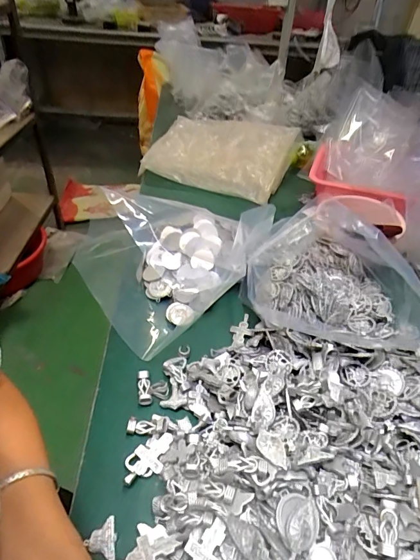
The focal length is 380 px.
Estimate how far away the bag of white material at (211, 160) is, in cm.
94.3
